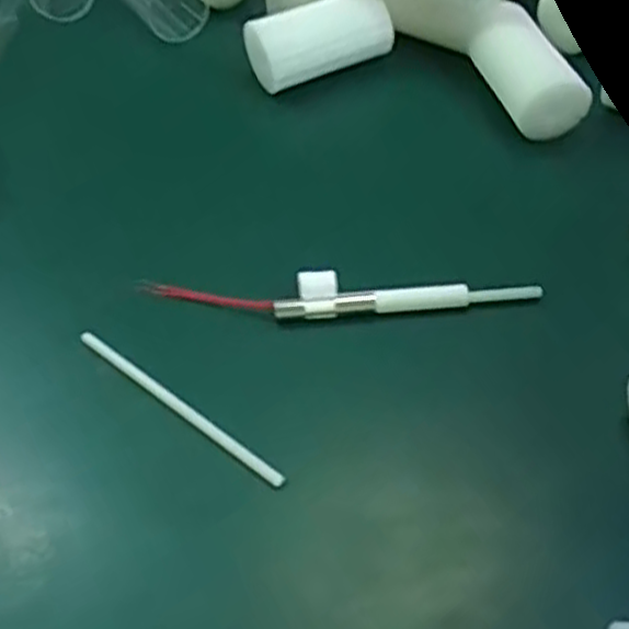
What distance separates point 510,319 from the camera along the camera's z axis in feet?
0.631

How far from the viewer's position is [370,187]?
281mm

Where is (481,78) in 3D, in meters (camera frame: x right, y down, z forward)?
(0.048, -0.068, 0.237)

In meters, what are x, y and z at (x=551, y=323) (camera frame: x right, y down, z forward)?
(0.056, 0.002, 0.193)

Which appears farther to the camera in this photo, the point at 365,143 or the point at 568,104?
the point at 365,143

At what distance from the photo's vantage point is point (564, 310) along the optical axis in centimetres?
19.2

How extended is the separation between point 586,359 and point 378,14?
120 mm

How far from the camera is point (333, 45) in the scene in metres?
0.242

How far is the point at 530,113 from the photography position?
8.61 inches

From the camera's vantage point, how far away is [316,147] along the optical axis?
0.271 metres

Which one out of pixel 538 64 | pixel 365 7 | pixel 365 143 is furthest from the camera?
pixel 365 143

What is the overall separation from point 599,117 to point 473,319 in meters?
0.080

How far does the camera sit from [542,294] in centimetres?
19.1

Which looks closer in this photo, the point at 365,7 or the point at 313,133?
the point at 365,7

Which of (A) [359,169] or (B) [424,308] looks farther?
(A) [359,169]

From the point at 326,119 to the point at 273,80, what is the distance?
0.104 feet

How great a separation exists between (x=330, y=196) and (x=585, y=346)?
0.390 feet

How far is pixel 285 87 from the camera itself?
0.243m

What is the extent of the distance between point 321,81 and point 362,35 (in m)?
0.019

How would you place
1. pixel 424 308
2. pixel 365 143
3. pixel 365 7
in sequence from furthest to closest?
pixel 365 143 → pixel 365 7 → pixel 424 308

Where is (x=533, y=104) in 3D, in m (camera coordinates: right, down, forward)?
(0.058, -0.056, 0.217)

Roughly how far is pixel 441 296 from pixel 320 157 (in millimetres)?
102

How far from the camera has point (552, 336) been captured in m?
0.193
